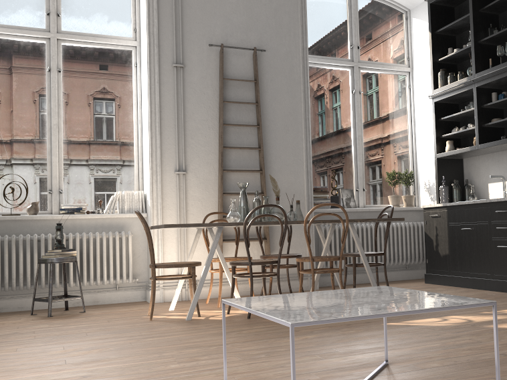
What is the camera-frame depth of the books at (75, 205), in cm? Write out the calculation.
Edge pixels: (60, 205), (88, 205)
True span across the line of sight: about 28.9 cm
Span in pixels = 88 - 60 = 28 px
Focal length: about 590 px
Distance = focal length * true span / span in pixels = 590 * 28.9 / 28 = 609.0 cm
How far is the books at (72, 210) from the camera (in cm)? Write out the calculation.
Edge pixels: (59, 210), (84, 209)
True span across the line of sight: about 25.9 cm
Span in pixels = sqrt((84 - 59)^2 + (210 - 209)^2) = 25 px
Distance = focal length * true span / span in pixels = 590 * 25.9 / 25 = 611.2 cm
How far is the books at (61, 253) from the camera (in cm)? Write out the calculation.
Edge pixels: (42, 255), (77, 255)
True span across the line of sight: about 33.1 cm
Span in pixels = 77 - 42 = 35 px
Distance = focal length * true span / span in pixels = 590 * 33.1 / 35 = 558.0 cm
